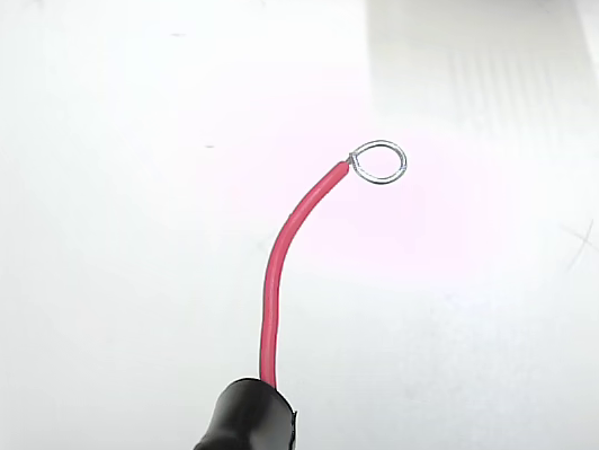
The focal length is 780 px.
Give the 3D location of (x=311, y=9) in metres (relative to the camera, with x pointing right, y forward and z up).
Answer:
(0.004, 0.303, 0.087)

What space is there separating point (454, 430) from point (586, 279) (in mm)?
69

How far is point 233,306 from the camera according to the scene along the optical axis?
24.9 centimetres

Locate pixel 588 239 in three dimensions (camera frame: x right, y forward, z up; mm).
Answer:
(99, 252, -5)

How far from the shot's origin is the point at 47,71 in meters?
0.297

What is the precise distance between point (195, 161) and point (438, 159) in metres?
0.086

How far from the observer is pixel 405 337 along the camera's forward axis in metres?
0.241

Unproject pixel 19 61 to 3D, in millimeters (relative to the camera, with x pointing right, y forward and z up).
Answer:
(-120, 301, 70)

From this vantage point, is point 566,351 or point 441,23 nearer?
point 566,351

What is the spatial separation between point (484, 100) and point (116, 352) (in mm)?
159

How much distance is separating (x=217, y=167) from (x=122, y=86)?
2.22 inches

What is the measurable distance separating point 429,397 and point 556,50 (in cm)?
14.9

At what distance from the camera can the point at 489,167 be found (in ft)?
0.874

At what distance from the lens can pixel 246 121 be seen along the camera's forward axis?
280 mm

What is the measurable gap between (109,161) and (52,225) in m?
0.032

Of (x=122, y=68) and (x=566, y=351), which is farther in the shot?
(x=122, y=68)

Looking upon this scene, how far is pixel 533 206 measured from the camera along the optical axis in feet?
0.848

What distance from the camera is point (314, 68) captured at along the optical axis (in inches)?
11.38

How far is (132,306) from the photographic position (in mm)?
251

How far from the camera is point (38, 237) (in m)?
0.264
